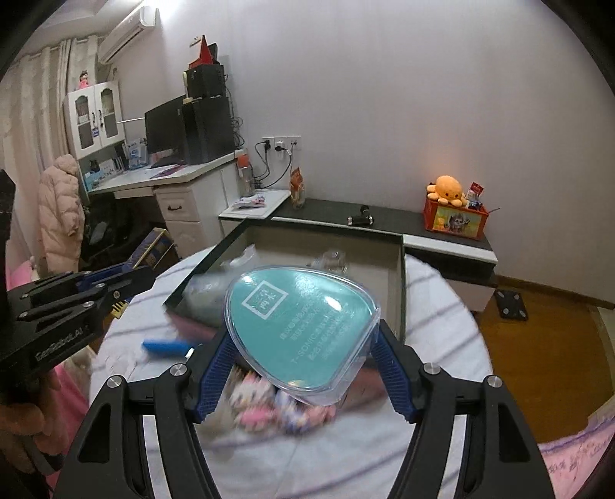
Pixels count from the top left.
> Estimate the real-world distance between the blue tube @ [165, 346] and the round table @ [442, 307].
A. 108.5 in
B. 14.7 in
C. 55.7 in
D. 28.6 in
B
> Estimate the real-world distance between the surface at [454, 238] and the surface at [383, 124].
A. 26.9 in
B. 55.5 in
A
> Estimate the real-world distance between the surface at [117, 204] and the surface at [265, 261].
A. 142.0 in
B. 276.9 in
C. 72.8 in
C
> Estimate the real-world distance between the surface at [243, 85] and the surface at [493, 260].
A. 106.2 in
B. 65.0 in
B
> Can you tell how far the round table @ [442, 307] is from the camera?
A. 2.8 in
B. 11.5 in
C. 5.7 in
B
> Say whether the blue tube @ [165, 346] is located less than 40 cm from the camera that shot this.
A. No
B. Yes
B
